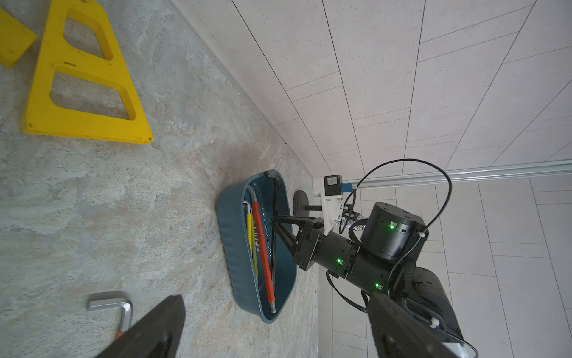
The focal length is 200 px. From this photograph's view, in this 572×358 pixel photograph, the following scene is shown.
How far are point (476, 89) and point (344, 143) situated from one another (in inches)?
11.66

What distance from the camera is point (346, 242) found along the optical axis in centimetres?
34.4

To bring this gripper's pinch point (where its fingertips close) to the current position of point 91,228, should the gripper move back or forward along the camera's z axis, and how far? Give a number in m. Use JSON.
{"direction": "forward", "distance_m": 0.096}

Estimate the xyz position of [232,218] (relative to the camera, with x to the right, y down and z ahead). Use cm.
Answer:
(-7.1, 4.4, 30.8)

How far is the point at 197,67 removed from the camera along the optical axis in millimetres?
318

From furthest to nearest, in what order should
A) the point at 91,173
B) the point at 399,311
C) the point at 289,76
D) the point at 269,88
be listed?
the point at 269,88, the point at 289,76, the point at 91,173, the point at 399,311

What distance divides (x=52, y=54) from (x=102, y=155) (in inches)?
3.24

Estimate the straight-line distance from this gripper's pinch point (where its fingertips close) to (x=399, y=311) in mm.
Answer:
50

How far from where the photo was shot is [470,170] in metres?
0.689

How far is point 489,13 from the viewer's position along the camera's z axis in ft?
0.917

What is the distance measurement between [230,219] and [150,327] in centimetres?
24.2

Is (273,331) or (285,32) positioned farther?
(273,331)

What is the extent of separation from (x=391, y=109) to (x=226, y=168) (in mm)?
401

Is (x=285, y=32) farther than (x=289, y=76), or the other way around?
(x=289, y=76)

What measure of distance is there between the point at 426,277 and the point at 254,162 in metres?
0.358

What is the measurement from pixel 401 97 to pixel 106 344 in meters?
0.596

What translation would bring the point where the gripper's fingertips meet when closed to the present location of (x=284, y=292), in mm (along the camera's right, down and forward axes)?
(14, 162, 340)

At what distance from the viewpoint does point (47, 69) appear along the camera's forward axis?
0.160 metres

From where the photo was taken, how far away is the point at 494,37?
1.008 ft

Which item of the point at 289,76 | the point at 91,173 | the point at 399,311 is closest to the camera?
the point at 399,311

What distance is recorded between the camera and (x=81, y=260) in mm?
183

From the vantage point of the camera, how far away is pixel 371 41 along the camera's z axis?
0.329 metres

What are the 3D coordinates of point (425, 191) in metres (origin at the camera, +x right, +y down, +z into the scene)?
(0.563, 0.013, 0.760)

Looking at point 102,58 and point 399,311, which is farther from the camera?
point 102,58

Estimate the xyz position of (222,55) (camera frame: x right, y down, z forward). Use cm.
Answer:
(-10.6, -23.3, 37.7)

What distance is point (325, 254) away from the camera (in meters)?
0.347

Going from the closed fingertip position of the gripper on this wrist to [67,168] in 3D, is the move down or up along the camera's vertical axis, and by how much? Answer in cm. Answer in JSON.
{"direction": "up", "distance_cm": 6.7}
